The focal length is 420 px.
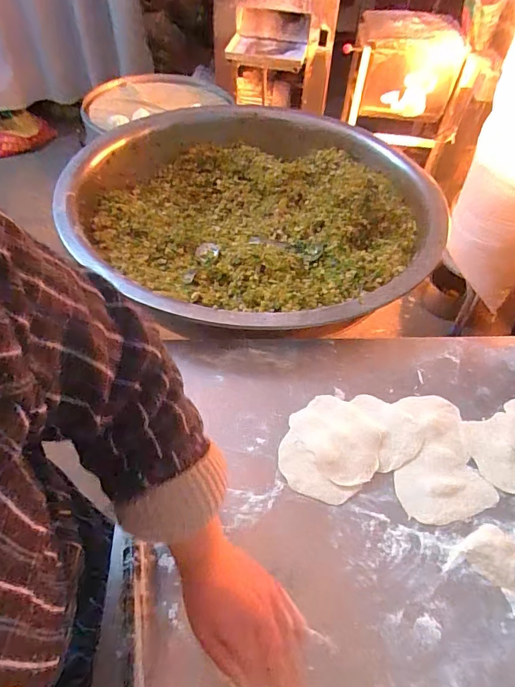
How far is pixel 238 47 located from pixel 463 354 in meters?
1.877

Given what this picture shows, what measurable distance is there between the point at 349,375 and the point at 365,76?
2139 millimetres

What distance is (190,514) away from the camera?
0.361 m

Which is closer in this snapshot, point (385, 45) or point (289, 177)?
point (289, 177)

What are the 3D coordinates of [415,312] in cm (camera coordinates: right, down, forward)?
(68.6, -13.4, 180.4)

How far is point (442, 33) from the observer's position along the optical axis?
1938 millimetres

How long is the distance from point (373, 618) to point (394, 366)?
32.7cm

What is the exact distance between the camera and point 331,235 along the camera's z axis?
0.886 m

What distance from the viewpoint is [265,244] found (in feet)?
2.837

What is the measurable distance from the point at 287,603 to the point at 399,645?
133 mm

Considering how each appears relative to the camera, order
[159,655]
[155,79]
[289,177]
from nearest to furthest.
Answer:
[159,655] → [289,177] → [155,79]

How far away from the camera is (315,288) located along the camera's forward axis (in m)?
0.725

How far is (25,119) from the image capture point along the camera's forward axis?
7.672 feet

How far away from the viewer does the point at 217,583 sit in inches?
14.12

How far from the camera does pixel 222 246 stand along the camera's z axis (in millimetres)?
878

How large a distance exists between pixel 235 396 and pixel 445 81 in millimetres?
2186

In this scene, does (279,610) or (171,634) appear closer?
(279,610)

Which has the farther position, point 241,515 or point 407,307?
point 407,307

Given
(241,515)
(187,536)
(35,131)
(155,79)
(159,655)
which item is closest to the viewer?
(187,536)

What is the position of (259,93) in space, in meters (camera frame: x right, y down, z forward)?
(0.010, -1.284, 2.154)

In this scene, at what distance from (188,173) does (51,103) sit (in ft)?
6.034

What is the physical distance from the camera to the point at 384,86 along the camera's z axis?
6.828ft

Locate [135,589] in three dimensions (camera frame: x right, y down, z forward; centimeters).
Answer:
(-12.1, 24.4, 41.4)
